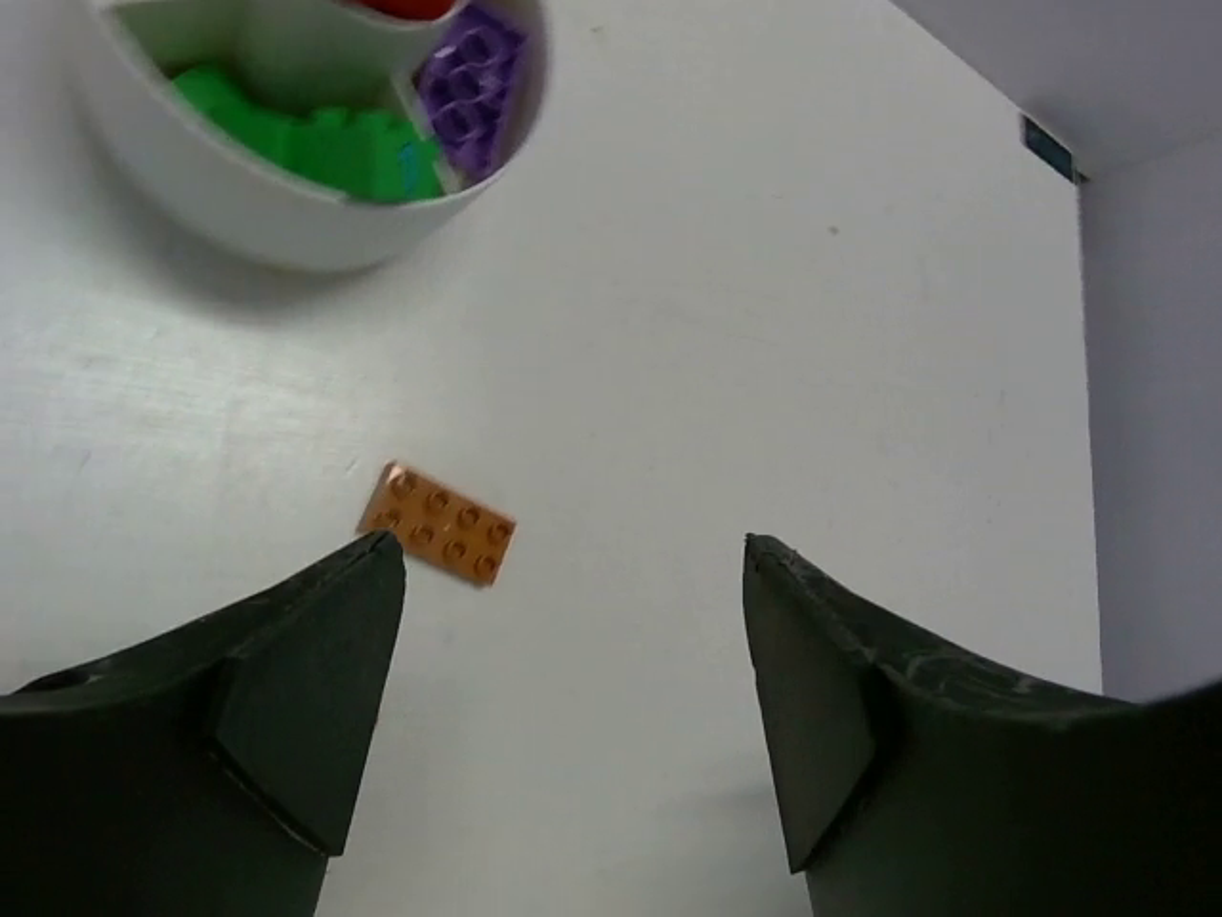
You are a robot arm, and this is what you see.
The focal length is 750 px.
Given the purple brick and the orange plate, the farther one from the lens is the orange plate.
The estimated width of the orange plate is 31 millimetres.
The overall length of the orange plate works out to 63 millimetres.
